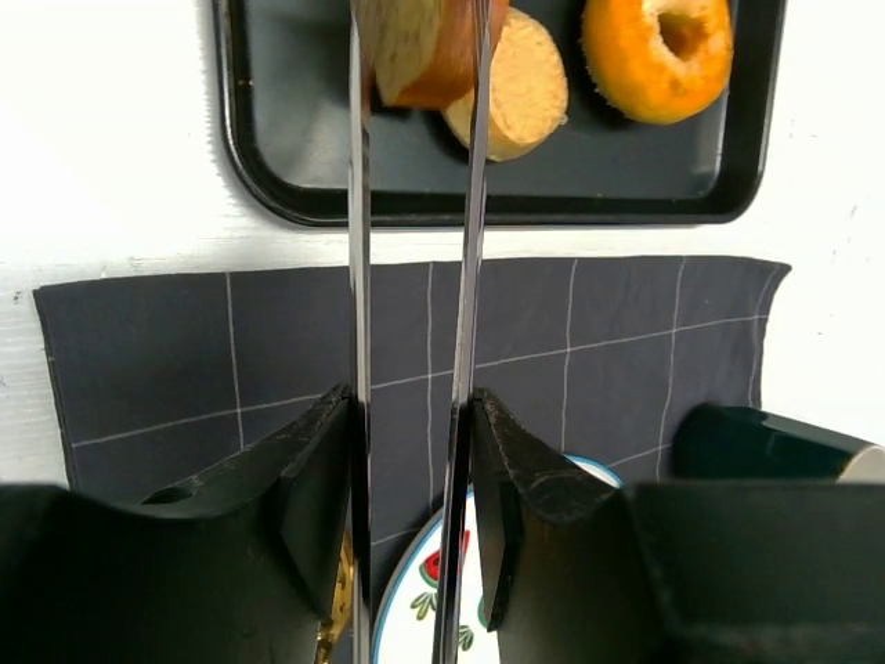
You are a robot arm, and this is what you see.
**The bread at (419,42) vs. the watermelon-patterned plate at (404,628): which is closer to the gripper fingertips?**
the bread

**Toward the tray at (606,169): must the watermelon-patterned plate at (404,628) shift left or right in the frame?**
right

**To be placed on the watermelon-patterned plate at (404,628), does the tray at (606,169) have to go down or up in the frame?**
down

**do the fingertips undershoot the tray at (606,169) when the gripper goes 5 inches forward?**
yes

